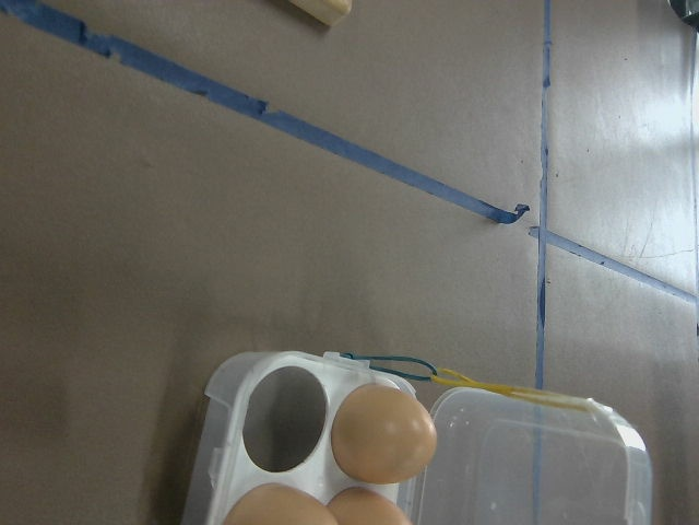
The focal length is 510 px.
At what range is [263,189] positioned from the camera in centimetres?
24.7

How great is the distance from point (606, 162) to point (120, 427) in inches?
20.37

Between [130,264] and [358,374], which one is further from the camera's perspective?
[358,374]

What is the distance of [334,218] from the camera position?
0.903 ft

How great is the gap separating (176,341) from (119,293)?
0.100 feet

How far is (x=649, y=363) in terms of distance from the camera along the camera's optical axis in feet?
1.88

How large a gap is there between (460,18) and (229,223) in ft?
0.82

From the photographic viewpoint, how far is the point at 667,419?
59.8 centimetres

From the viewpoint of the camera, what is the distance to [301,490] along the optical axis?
0.21 meters

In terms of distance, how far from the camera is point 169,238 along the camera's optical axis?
0.702 feet

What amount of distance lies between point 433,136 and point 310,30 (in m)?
0.11

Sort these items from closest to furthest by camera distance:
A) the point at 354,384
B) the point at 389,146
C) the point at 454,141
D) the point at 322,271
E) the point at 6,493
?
the point at 6,493 < the point at 354,384 < the point at 322,271 < the point at 389,146 < the point at 454,141

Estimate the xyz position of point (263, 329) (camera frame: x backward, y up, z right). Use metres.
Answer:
(-0.241, -0.030, -0.041)

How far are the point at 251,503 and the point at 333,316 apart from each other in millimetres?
103

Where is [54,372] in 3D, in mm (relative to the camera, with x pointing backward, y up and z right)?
(-182, -38, -106)

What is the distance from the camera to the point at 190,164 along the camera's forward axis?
0.22 metres

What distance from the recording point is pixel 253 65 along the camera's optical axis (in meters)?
0.25

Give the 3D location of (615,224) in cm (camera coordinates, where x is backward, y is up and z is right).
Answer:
(-53.3, 4.3, 27.9)

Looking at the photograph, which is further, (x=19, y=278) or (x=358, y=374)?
(x=358, y=374)

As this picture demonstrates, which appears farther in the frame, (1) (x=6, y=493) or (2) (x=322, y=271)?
(2) (x=322, y=271)

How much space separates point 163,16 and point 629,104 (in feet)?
1.82

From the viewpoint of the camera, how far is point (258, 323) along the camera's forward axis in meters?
0.24

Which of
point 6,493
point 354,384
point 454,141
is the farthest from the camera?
point 454,141
